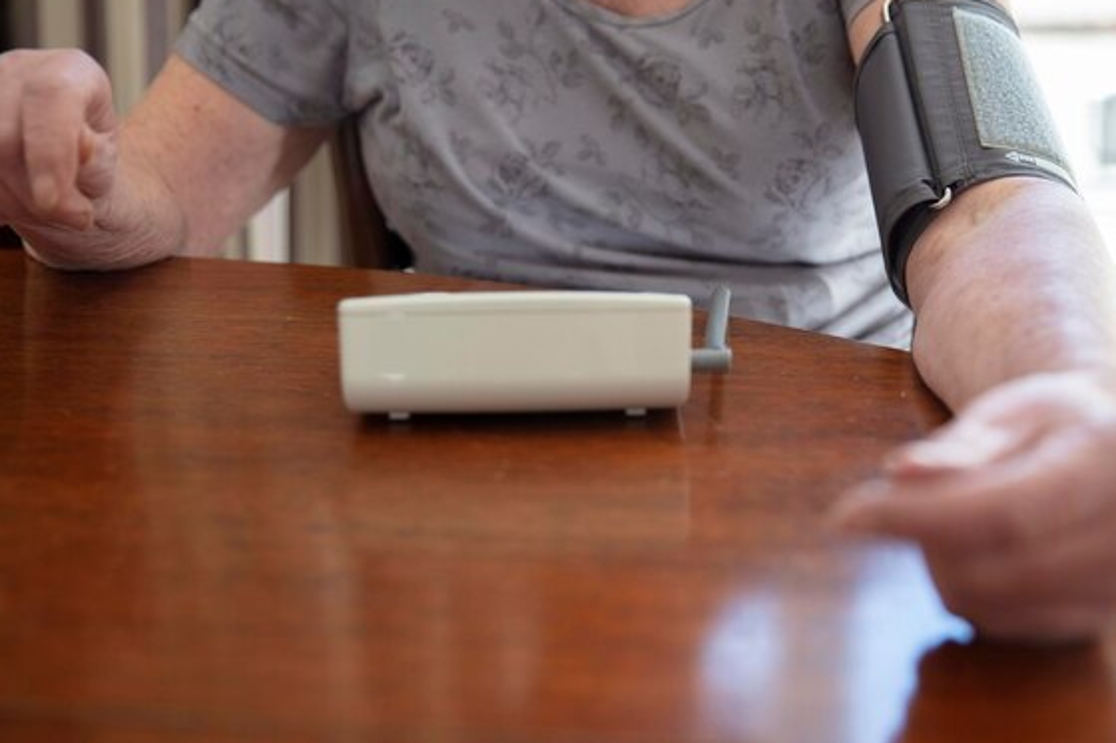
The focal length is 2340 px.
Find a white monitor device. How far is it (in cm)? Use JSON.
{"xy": [515, 351], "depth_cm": 91.0}
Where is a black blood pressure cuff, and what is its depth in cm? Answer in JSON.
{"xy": [947, 114], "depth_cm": 111.6}
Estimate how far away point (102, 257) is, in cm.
128.8
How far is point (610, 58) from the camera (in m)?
1.419
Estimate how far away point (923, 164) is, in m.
1.114
